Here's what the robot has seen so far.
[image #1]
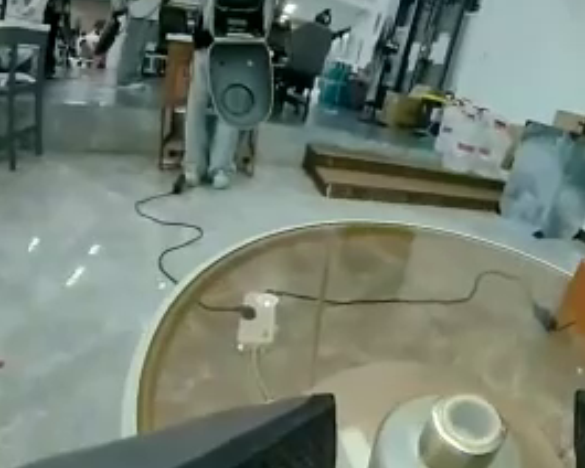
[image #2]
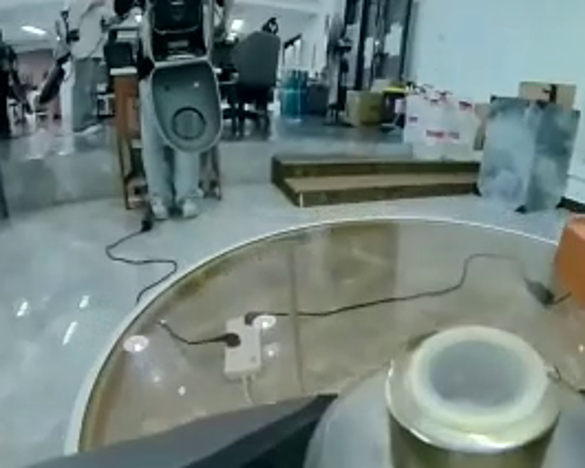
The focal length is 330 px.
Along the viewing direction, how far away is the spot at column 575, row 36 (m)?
1.71
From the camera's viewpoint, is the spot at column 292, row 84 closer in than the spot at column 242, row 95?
No.
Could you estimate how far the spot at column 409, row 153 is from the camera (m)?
2.77
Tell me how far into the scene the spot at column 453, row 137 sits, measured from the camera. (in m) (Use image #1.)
2.65
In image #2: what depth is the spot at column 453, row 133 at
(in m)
2.67
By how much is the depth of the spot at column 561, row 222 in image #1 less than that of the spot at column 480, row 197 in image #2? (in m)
0.44
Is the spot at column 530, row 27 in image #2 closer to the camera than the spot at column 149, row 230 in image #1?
No.
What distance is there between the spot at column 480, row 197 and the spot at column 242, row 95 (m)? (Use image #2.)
2.24
